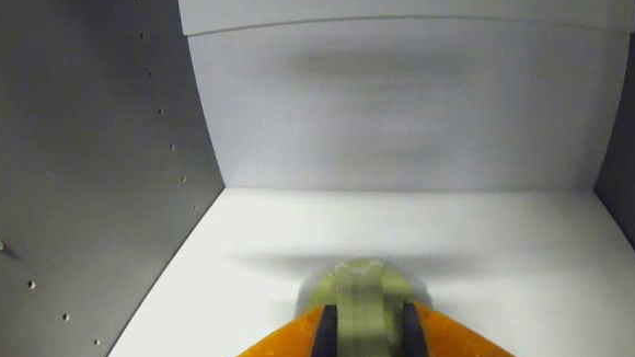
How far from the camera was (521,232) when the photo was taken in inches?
9.03

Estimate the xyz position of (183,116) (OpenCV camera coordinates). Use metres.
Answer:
(-0.108, -0.054, 0.268)

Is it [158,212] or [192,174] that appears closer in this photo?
[158,212]

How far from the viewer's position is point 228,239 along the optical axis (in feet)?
0.877

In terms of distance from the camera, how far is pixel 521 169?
0.863 ft

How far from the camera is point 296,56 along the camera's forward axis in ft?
0.813

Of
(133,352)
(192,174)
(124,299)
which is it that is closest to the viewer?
(133,352)

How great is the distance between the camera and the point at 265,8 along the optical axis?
9.00 inches

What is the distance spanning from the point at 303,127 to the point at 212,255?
0.437 feet

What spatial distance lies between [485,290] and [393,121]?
0.508 feet

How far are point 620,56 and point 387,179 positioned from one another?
22.7 cm

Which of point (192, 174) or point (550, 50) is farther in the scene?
point (192, 174)

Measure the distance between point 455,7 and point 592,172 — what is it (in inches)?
8.01

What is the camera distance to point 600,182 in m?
0.245

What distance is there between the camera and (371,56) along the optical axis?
23.6cm

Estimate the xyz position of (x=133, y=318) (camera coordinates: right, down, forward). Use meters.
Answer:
(-0.124, 0.105, 0.198)

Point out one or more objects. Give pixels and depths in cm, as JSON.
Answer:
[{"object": "white floor", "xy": [537, 276], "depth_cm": 19.1}, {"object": "white back wall", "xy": [405, 111], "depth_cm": 25.6}]

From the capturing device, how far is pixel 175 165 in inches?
10.33
